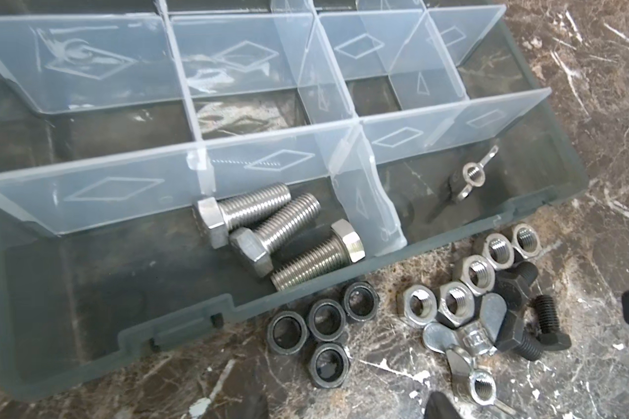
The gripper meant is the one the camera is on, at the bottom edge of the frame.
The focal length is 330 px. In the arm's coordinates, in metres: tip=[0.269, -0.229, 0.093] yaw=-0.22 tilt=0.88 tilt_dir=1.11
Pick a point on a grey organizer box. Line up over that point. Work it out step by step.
Grey organizer box: at (89, 220)
Where the gripper would land: (293, 393)
Gap right in the picture: about -0.102 m
Gap up in the picture: about 0.071 m
Picture right, in the arm's axes = (cos(yaw), sin(yaw)) = (cos(-0.22), sin(-0.22)) = (0.976, -0.218)
Picture up, in the arm's axes = (-sin(yaw), cos(yaw)) = (0.218, 0.976)
Move = gap right * picture right + gap up * picture up = -0.102 * (0.976, -0.218) + 0.071 * (0.218, 0.976) = (-0.084, 0.092) m
New position = tip + move = (0.269, -0.229) + (-0.084, 0.092) = (0.185, -0.137) m
Length of the move = sqrt((-0.084)^2 + 0.092^2) = 0.125 m
Lined up before the move (within 0.02 m)? 0.125 >= 0.02, so no
